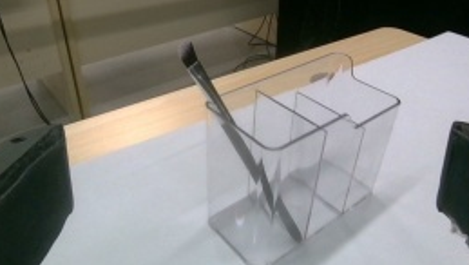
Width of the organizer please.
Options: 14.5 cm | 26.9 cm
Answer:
14.5 cm
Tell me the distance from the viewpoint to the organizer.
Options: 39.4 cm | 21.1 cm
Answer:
21.1 cm
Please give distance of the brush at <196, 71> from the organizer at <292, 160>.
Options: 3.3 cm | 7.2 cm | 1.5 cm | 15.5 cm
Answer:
7.2 cm
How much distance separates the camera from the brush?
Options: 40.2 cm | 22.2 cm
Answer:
22.2 cm
